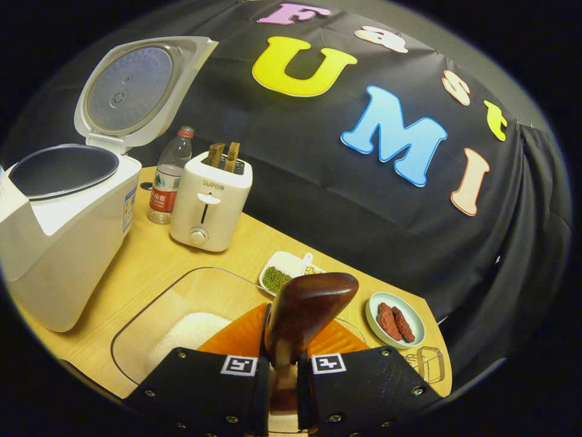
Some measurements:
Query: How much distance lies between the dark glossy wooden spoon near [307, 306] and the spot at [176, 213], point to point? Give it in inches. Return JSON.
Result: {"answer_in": 12.1}
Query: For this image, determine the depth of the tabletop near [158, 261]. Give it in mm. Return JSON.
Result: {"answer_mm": 253}
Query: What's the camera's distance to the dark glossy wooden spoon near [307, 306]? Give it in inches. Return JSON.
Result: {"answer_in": 2.4}
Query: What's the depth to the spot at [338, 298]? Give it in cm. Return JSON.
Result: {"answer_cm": 6.1}
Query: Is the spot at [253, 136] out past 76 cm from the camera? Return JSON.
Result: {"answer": false}
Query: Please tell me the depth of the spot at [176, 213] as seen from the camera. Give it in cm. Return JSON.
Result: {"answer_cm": 29.1}
